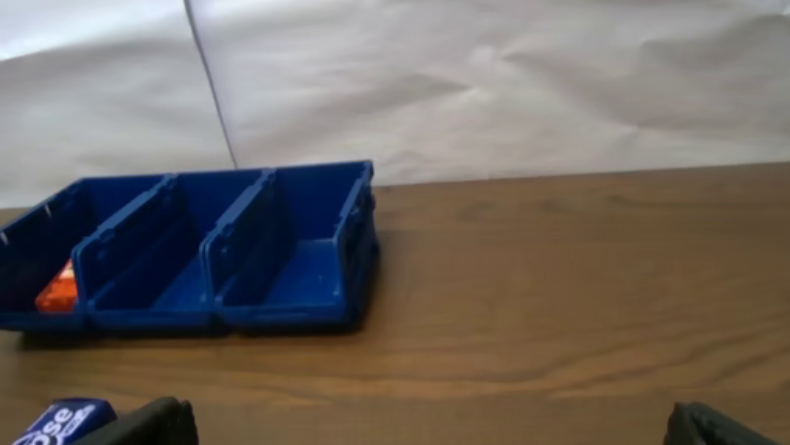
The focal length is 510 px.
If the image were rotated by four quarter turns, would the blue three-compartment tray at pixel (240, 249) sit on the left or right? Left
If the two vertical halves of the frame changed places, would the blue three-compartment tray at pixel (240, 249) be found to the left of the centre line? No
